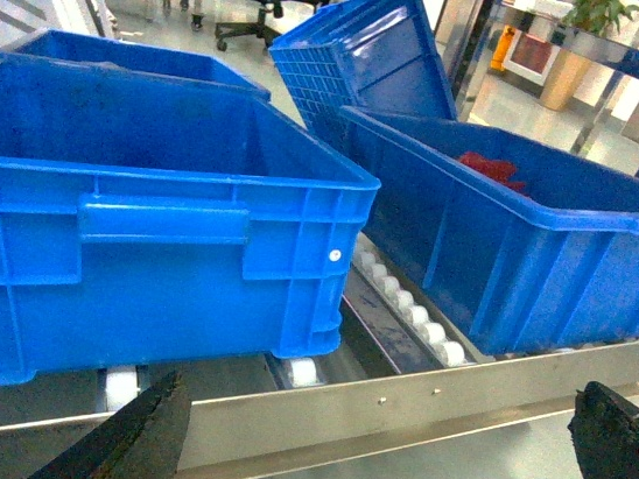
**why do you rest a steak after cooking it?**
Resting lets the juices settle back into the meat so fewer run out when it's cut.

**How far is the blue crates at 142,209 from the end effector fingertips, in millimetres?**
238

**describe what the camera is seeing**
Several blue plastic bins sit on a metal rack with white rollers, one of them holding something red, with dark gripper fingers at the bottom corners.

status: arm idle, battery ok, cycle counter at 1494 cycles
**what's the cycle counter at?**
1494 cycles

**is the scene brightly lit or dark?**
Brightly lit

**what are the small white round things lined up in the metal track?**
They look like the rollers or wheels of a flow rack.

